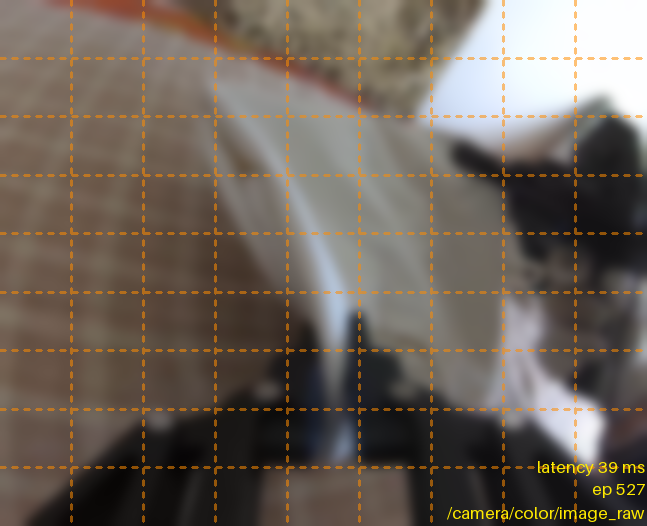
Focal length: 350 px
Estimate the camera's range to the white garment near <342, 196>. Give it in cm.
16.9

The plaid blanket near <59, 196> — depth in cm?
14.5

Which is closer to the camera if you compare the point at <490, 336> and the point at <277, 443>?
point at <277, 443>

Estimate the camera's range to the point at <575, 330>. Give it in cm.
17.6

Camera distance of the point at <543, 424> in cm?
27.9

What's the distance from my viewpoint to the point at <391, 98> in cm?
48.3

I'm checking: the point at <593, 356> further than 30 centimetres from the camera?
No

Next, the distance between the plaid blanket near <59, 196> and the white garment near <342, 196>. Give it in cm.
15.2

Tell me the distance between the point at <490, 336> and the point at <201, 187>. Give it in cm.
19.8

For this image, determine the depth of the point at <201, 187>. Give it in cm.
21.0

